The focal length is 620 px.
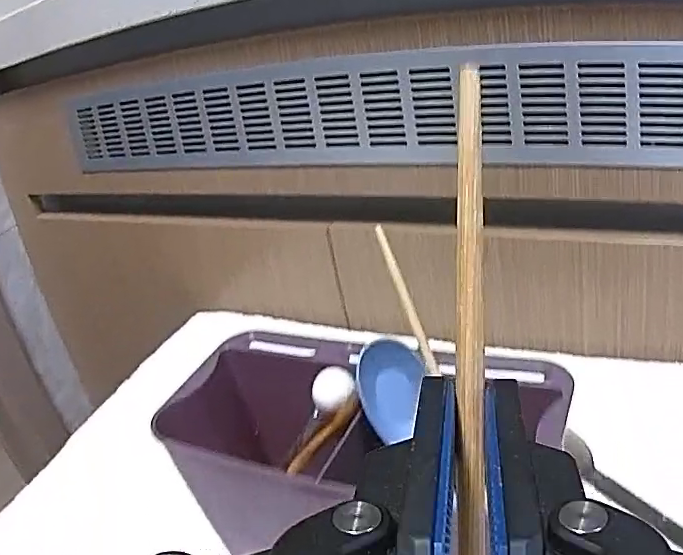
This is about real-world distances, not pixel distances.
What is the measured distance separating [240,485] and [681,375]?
0.301m

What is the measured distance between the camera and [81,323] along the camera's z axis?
77.2 centimetres

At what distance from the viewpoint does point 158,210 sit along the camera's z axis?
0.599 metres

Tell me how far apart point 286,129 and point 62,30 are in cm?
25.6

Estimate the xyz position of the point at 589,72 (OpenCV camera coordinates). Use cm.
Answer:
(14.6, -12.4, 33.3)

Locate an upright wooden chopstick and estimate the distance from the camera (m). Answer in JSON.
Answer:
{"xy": [473, 238], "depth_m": 0.146}

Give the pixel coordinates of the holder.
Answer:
(233, 445)

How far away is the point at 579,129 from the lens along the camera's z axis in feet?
1.159

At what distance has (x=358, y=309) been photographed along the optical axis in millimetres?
516

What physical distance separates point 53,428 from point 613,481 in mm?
769

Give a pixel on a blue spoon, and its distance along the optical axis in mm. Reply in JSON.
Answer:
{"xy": [387, 387], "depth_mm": 276}

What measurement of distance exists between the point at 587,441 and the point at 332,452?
16.8cm

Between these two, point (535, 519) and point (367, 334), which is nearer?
point (535, 519)

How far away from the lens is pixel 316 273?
520 mm

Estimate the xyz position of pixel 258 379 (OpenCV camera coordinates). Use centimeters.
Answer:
(-4.6, 5.6, 33.3)

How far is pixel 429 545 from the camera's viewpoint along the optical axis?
0.244ft

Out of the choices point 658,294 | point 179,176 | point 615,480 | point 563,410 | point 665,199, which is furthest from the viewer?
point 179,176

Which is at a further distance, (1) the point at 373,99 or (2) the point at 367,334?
(2) the point at 367,334

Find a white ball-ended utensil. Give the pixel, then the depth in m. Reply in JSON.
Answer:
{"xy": [329, 387], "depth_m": 0.291}

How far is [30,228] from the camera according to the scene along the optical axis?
0.733m

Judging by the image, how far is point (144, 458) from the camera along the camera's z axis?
1.387 feet
